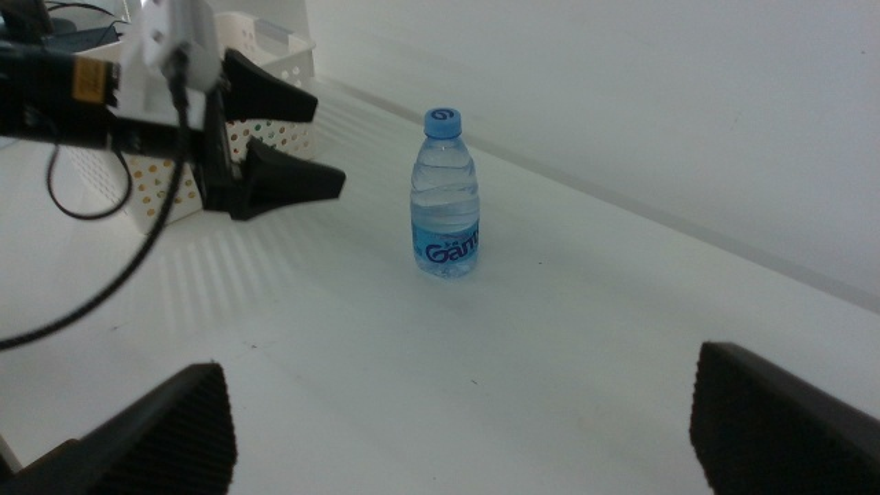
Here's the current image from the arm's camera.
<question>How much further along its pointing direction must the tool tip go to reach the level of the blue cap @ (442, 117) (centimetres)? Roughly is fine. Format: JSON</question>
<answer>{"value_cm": 43}</answer>
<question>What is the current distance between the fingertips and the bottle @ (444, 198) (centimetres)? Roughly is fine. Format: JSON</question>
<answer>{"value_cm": 44}</answer>
